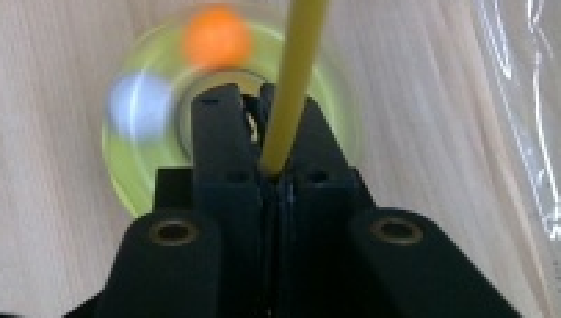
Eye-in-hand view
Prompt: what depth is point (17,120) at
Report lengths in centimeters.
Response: Around 23.2 cm.

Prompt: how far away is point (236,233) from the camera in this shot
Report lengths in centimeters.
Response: Around 8.1 cm.

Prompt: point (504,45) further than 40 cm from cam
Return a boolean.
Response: False

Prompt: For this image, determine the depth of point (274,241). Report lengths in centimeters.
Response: Around 8.5 cm.

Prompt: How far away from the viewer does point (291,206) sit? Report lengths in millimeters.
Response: Around 82 mm.

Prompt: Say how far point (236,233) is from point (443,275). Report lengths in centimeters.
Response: Around 2.7 cm.

